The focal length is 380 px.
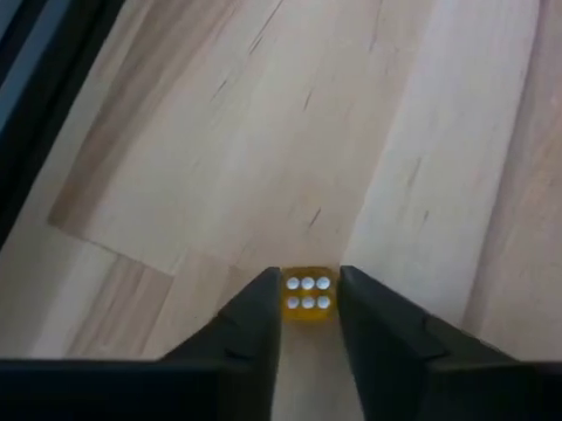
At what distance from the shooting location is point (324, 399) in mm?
102

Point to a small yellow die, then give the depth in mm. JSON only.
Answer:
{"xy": [307, 294], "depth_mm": 102}

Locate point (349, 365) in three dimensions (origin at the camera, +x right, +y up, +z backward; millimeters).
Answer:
(19, -43, -104)

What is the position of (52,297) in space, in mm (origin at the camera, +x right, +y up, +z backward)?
(-66, -25, -107)

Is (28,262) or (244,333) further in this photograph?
(28,262)

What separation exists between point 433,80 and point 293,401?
0.334 ft

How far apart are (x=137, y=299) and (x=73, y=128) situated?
5.6 cm

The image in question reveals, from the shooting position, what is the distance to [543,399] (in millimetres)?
36

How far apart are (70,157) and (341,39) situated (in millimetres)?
90

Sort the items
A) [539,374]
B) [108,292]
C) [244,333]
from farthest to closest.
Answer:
[108,292]
[244,333]
[539,374]

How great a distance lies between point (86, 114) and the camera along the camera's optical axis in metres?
0.115

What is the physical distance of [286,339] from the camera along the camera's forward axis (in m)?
0.105

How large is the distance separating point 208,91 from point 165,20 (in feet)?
0.093

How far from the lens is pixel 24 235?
110 millimetres

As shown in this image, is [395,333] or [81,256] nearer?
[395,333]

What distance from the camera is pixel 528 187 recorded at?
0.359 feet

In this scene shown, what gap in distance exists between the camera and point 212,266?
108 millimetres

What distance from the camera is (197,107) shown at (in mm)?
115
